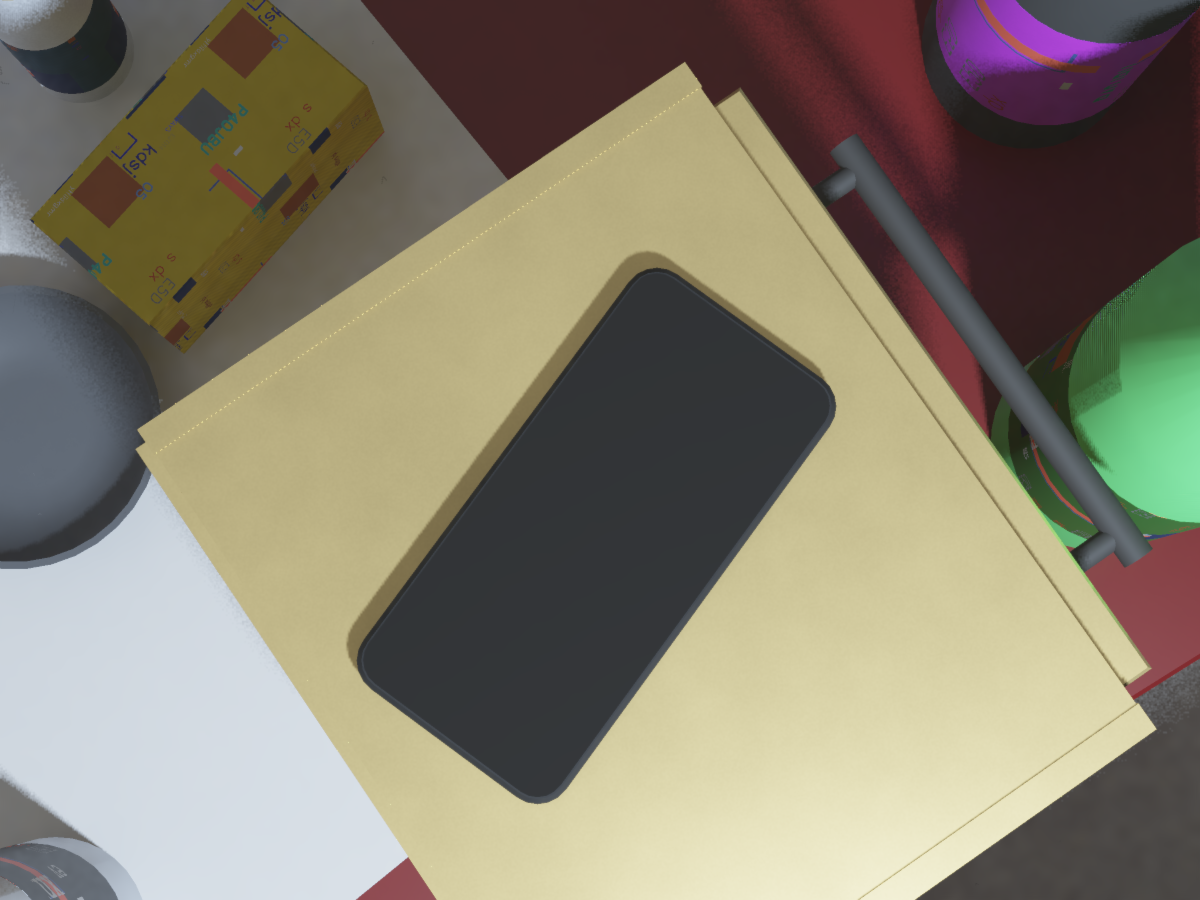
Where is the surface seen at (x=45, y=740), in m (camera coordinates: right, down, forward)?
(-0.226, 0.119, 0.926)

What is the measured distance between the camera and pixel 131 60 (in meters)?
0.954

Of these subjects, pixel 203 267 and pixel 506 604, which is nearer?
pixel 506 604

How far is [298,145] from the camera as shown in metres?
0.877

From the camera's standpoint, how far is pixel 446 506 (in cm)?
64.8

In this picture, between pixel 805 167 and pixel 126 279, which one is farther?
pixel 805 167

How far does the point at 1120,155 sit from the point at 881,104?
10.3 centimetres

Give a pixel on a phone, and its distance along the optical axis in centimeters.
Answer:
(596, 535), 63.9 centimeters

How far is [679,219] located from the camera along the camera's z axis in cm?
65.7

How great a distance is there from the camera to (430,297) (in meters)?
0.654

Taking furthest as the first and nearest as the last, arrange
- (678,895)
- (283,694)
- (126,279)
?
(283,694)
(126,279)
(678,895)

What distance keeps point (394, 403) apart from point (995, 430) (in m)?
0.357

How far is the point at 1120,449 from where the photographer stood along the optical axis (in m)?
0.738

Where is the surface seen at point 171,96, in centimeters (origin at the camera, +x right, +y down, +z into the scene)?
(-16.6, -13.7, 87.9)

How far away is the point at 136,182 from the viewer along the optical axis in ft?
2.871

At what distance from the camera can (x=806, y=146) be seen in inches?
37.57

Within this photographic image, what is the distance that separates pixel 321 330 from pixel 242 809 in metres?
0.332

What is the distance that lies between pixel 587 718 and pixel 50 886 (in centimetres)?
26.9
